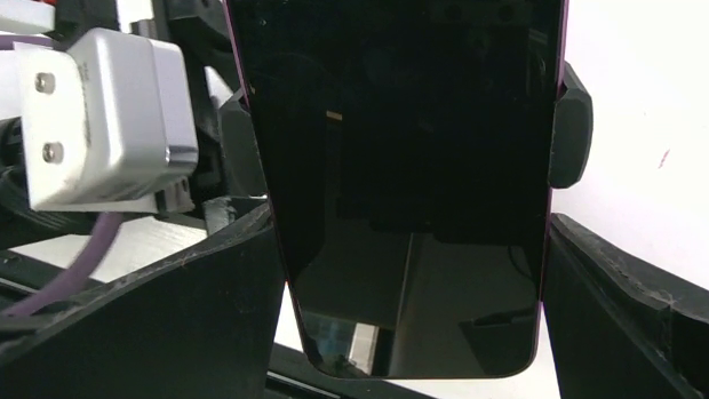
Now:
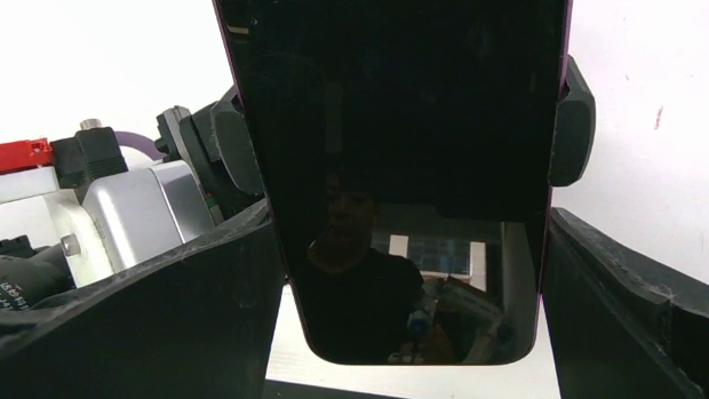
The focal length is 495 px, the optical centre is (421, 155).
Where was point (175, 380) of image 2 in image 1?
on the gripper
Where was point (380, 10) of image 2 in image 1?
moved
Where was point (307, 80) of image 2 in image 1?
moved
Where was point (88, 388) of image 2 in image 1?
on the gripper
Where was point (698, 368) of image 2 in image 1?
on the gripper
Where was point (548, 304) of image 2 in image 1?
on the gripper
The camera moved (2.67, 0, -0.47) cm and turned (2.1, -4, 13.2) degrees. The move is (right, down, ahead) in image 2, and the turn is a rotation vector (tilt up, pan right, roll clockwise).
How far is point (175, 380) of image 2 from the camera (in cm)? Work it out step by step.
In image 1: it moves with the camera, so can't triangulate
Depth: about 7.8 cm
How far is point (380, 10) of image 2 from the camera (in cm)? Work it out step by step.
In image 1: it moved, so can't triangulate
Depth: about 9.5 cm
